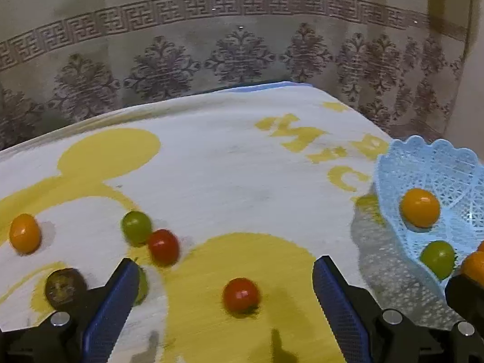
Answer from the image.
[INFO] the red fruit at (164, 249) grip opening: 1.0 inches.
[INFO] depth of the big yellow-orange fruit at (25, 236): 8.8 inches.
